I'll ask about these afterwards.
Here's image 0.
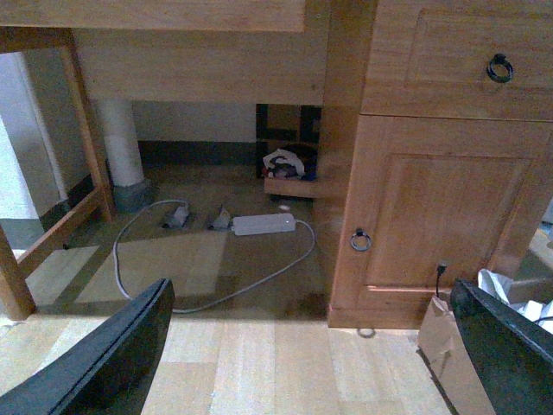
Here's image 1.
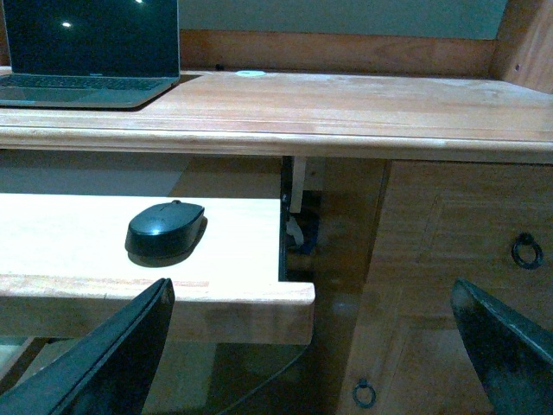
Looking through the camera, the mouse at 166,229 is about 29.5 centimetres away.
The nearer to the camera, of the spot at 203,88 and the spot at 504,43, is the spot at 203,88.
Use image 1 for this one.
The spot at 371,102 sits 51.6 centimetres from the camera.
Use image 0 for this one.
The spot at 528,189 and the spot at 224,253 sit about 77.7 centimetres from each other.
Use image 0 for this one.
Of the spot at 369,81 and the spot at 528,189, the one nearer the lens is the spot at 369,81.
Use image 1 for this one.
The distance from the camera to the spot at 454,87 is 64.9 centimetres.
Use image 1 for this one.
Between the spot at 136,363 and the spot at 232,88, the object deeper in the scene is the spot at 232,88.
